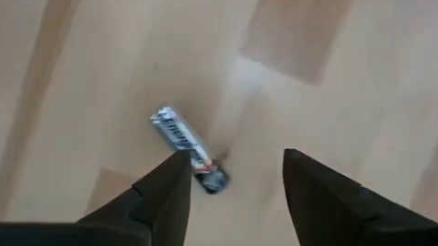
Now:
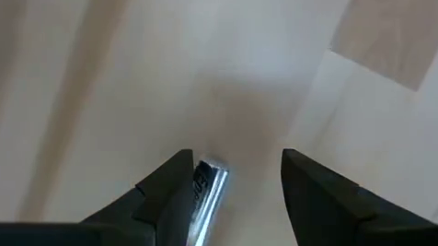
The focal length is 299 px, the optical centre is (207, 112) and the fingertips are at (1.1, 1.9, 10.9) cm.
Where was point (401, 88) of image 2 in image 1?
[303, 84]
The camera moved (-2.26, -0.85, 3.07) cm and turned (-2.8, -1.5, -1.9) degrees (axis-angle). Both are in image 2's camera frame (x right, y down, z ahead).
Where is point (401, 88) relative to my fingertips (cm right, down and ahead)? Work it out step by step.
Match in image 1: (303, 84)
Lens distortion: small
With the camera's turn undone = (303, 84) rotated by (2.8, 1.5, 1.9) degrees = (313, 72)
Shift in x = 313 - 401 = -88 px
Pixels from centre = 313 - 207 = 106 px
Depth = (focal length * move right - pixels from centre * move ahead) / shift = (299 * (-2.26) - 106 * 3.07) / (-88) = (-675.74 - 325.42) / (-88) = -1001.16 / (-88) = 11.4 cm
Right of the camera = (x - centre x) * depth / focal length = (401 - 207) * 11.4 / 299 = 7.4 cm
Down from the camera = (y - centre y) * depth / focal length = (88 - 112) * 11.4 / 299 = -0.9 cm
Offset = (right, down, depth) - fingertips = (7.4, -0.9, 11.4) - (1.1, 1.9, 10.9) = (6.3, -2.8, 0.5) cm
Would the fingertips close on that exact spot? no
